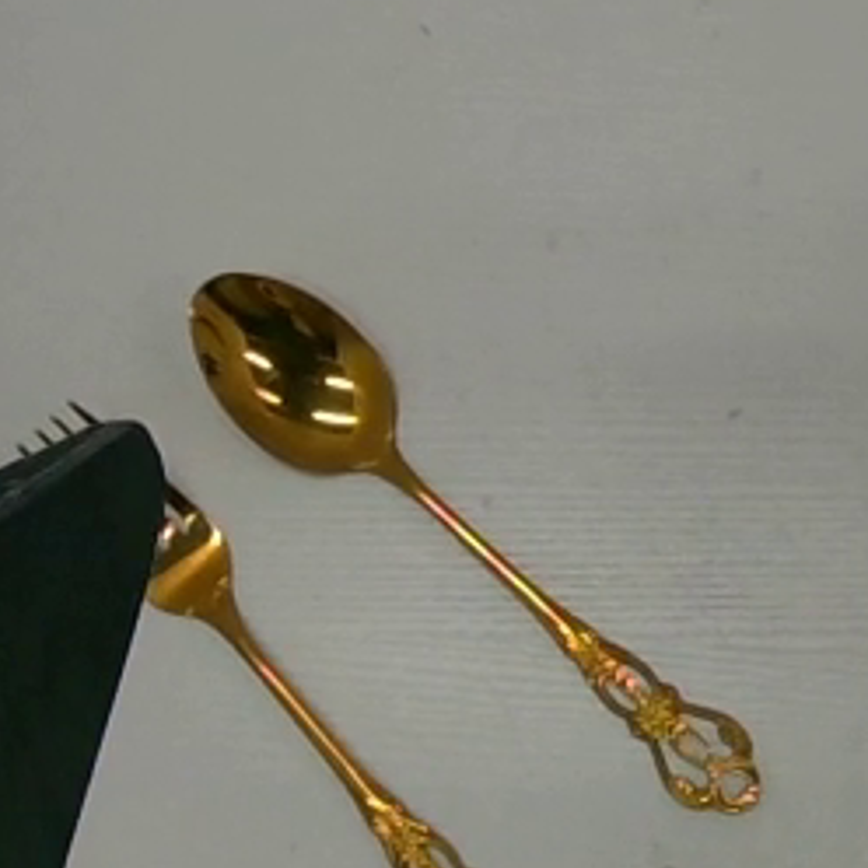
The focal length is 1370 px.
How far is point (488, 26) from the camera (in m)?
0.431
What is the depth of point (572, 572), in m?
0.376
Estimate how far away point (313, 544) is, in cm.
38.3
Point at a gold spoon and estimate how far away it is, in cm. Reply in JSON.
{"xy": [288, 365], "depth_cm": 37.3}
